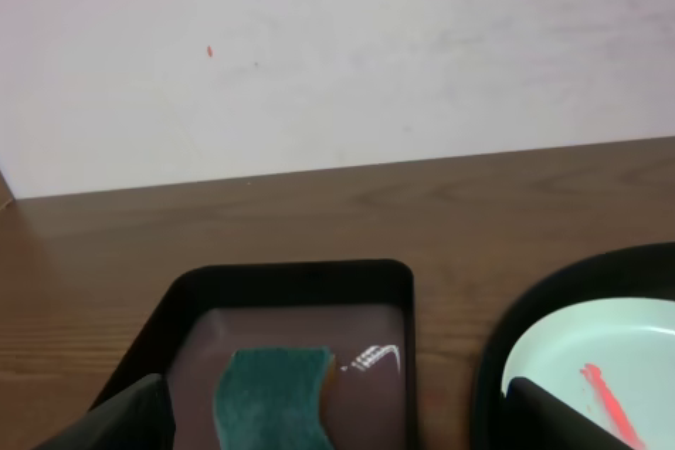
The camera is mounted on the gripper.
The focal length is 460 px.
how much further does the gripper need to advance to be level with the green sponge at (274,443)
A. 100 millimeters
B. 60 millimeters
A.
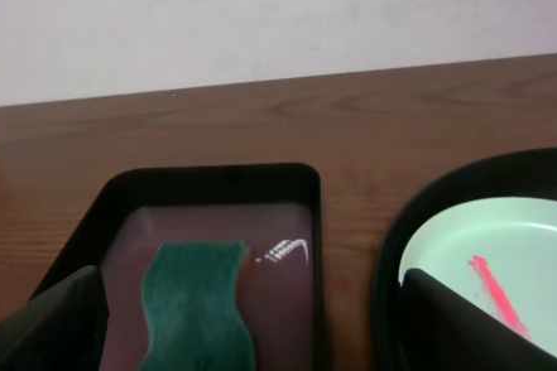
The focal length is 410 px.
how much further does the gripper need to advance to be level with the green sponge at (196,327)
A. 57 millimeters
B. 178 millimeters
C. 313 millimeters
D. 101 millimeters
D.
